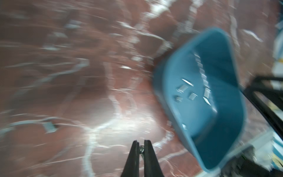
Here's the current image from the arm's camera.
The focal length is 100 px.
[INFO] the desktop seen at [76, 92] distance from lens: 153 mm.
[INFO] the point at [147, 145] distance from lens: 84 mm.
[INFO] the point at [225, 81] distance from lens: 231 mm.
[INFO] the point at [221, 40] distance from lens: 189 mm.
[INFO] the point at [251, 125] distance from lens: 397 mm.
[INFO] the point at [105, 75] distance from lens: 167 mm.
